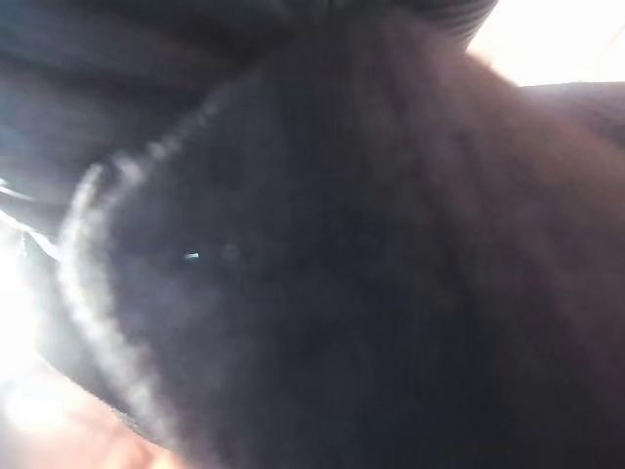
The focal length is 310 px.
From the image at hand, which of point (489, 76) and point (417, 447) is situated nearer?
point (417, 447)

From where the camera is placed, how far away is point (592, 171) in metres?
0.068

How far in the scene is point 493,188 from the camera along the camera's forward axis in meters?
0.077

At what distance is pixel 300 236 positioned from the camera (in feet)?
0.153

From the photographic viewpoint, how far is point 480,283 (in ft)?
0.238

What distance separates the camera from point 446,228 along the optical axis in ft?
0.253

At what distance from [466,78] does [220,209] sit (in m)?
0.063

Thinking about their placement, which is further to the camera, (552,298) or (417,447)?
(552,298)

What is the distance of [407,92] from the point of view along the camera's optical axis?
0.254 feet

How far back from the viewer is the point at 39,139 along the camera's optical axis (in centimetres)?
8.0

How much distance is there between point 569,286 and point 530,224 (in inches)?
0.65

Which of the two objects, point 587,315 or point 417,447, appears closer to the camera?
point 417,447

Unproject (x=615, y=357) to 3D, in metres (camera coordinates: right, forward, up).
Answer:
(0.054, 0.051, -0.018)

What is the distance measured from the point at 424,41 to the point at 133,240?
3.33 inches

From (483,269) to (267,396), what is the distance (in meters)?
0.059

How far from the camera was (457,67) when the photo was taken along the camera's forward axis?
6.9cm

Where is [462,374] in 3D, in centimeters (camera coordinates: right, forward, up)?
(2.0, 3.8, -1.5)

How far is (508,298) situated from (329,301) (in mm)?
54

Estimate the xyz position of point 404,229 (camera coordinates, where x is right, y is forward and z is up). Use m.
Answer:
(0.026, 0.076, 0.005)

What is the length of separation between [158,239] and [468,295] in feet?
0.243

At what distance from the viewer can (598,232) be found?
2.72 inches
